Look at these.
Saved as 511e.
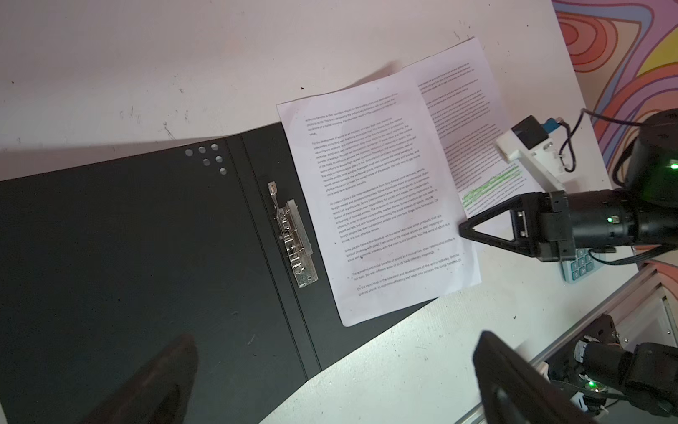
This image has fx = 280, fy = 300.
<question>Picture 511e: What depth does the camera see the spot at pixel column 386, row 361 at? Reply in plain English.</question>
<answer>Close to 41.0cm.</answer>
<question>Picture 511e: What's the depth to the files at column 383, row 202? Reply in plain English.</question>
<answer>42.1cm, roughly.</answer>
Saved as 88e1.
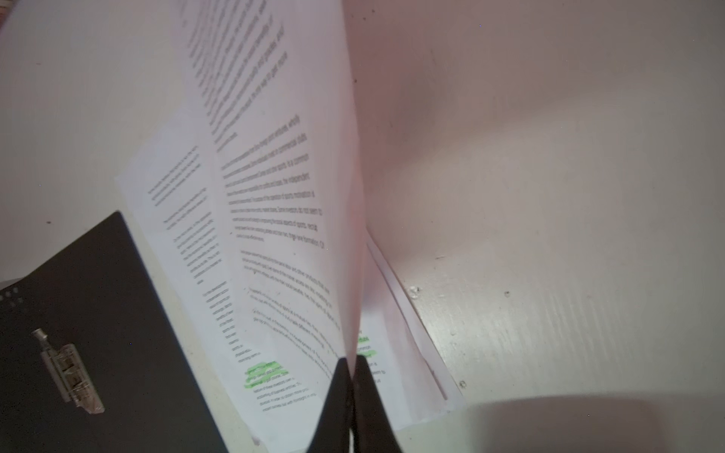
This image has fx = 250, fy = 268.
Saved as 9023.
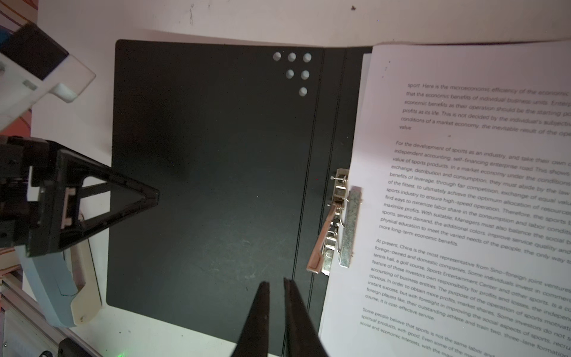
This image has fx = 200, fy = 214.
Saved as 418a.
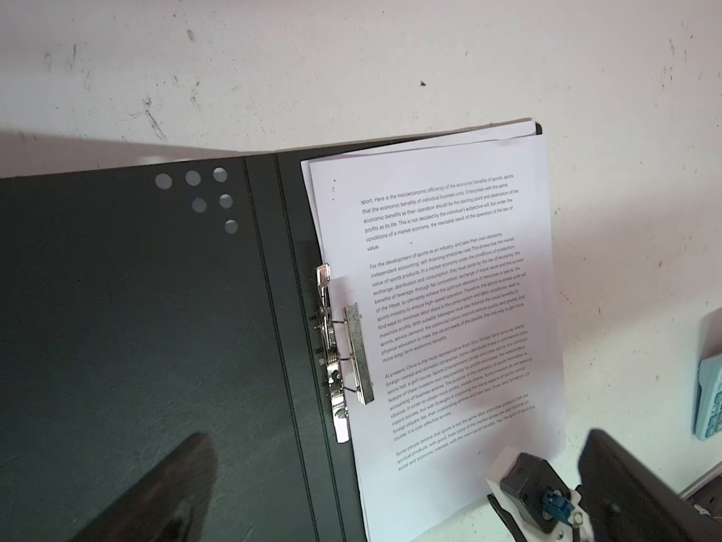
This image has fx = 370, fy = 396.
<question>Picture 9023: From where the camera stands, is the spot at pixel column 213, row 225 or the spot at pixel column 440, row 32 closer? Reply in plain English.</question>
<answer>The spot at pixel column 440, row 32 is closest.</answer>
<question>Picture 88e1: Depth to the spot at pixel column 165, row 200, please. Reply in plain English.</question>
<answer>Around 24.1cm.</answer>
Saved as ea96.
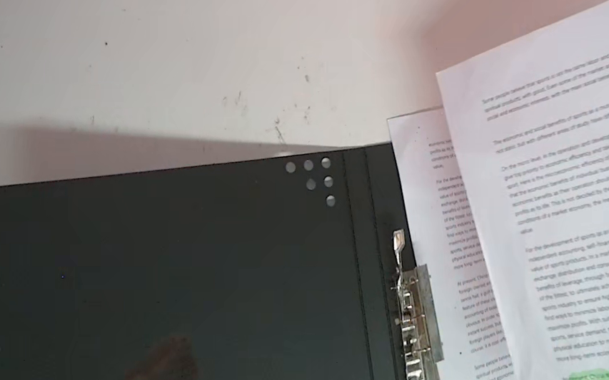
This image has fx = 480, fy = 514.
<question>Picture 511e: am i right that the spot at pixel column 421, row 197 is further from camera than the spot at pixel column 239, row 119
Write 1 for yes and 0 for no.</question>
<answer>1</answer>
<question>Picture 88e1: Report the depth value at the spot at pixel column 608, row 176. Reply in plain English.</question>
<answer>Around 13.6cm.</answer>
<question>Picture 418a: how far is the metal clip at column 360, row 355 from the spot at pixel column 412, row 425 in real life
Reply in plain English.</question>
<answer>Roughly 9.5cm.</answer>
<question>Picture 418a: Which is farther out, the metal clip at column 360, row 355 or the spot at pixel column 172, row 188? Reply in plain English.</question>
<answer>The metal clip at column 360, row 355, by depth.</answer>
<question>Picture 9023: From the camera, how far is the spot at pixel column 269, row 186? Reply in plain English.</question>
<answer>It's about 21.5cm away.</answer>
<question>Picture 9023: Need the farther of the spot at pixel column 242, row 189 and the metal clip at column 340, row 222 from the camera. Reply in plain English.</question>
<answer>The spot at pixel column 242, row 189 is deeper.</answer>
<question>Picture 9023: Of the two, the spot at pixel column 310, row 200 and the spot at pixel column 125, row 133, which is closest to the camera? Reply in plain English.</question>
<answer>The spot at pixel column 310, row 200, by the look of it.</answer>
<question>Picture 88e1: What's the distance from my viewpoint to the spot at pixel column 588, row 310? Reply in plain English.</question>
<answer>15.0cm from the camera.</answer>
